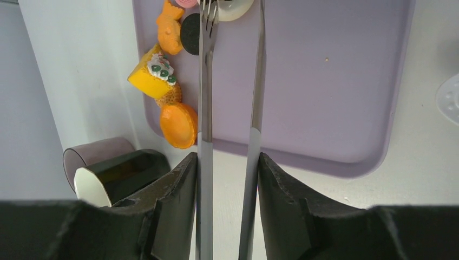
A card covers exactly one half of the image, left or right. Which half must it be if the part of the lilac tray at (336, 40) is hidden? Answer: right
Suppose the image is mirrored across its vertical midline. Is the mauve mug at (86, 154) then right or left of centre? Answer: right
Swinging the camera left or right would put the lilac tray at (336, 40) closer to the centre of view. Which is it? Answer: right
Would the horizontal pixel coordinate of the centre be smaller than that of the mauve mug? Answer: no
